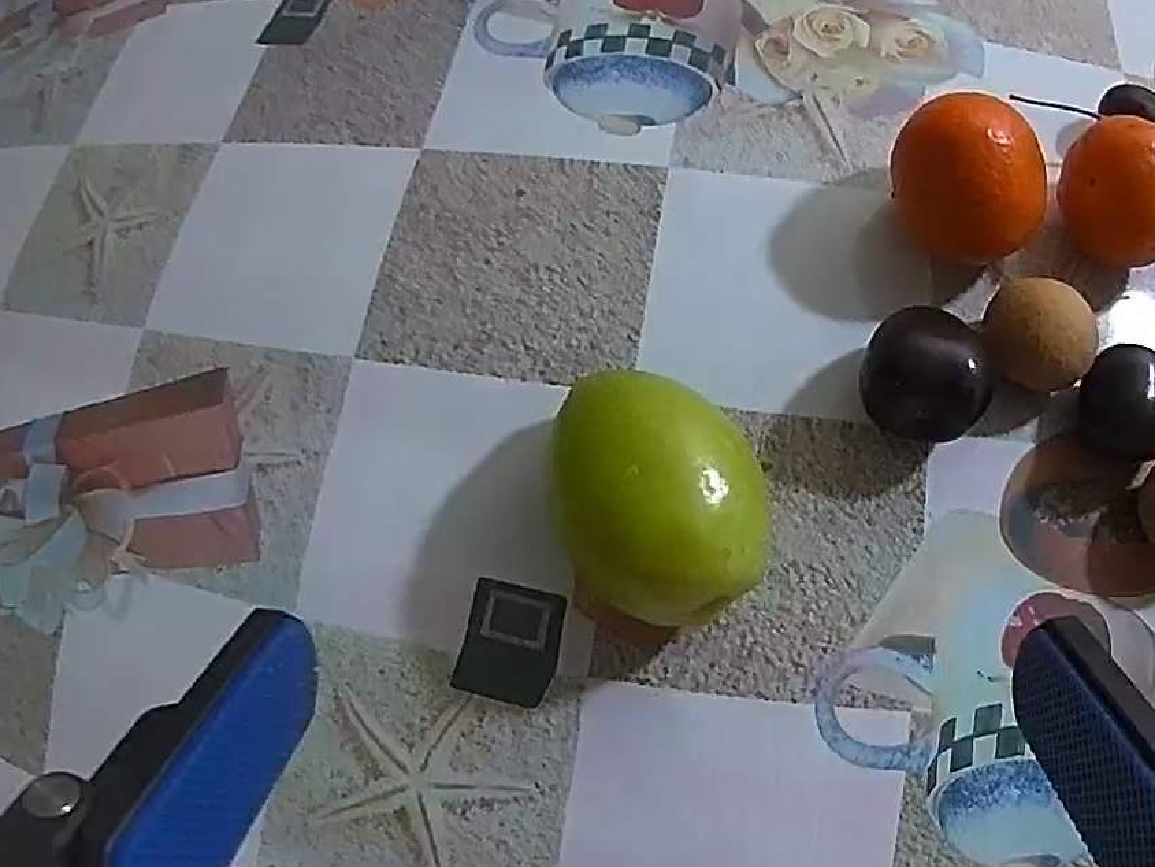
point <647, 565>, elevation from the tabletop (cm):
3.1
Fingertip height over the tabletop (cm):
3.9
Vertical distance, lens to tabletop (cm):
17.3
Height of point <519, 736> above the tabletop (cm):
0.0
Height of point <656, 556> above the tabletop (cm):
3.2
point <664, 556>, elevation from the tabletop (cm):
3.2
